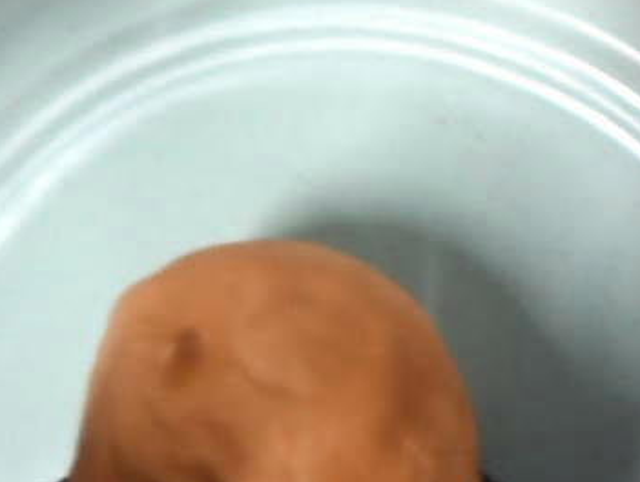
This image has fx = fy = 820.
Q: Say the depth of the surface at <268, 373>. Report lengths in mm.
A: ~83mm
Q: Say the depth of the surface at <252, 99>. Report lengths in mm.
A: ~132mm
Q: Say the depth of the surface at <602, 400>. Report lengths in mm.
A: ~120mm
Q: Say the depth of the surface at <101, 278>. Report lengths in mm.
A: ~137mm
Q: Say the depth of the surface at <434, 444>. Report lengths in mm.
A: ~85mm
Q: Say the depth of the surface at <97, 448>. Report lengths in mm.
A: ~84mm
